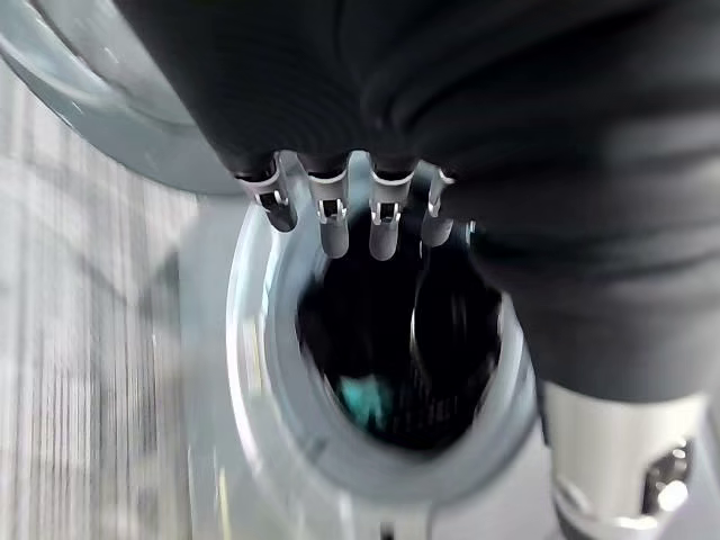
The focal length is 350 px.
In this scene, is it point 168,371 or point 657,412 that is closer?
point 657,412

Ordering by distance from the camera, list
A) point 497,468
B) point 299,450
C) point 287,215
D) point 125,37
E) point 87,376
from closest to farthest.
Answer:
point 287,215 < point 497,468 < point 125,37 < point 299,450 < point 87,376

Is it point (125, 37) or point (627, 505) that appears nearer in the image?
point (627, 505)

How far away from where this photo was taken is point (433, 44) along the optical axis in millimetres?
47

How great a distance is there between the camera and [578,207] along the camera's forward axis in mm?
52

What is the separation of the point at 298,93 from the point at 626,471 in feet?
0.325

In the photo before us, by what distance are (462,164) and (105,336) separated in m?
0.621

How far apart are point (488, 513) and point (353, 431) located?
166mm

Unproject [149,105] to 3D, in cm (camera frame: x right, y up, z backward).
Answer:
(-20.9, 17.9, -33.2)

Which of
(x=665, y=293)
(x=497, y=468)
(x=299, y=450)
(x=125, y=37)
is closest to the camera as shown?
(x=665, y=293)

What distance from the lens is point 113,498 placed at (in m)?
0.477

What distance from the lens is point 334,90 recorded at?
0.210ft

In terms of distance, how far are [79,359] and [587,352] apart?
2.048ft

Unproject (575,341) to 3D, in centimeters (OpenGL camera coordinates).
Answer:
(3.9, -0.9, -6.6)

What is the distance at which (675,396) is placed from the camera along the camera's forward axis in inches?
2.41

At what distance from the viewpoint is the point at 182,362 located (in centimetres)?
54.4

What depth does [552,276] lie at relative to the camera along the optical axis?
61mm

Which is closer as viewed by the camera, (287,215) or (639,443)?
(639,443)

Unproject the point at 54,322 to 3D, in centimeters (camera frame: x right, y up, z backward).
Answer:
(-43.4, -4.1, -48.3)

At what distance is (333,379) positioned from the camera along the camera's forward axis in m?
0.406

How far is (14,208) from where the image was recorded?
1.589 feet

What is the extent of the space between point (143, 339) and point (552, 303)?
2.079 ft

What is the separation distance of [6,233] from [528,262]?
665 mm
